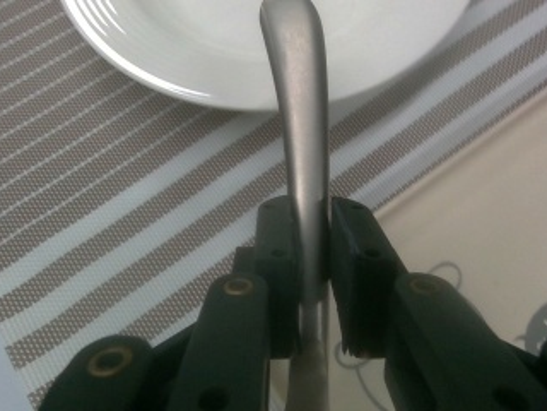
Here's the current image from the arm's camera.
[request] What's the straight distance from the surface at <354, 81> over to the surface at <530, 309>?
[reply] 0.126 m
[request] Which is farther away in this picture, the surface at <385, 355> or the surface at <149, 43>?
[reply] the surface at <149, 43>
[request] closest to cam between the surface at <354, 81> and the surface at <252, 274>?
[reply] the surface at <252, 274>
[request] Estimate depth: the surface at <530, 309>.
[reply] 0.161 m
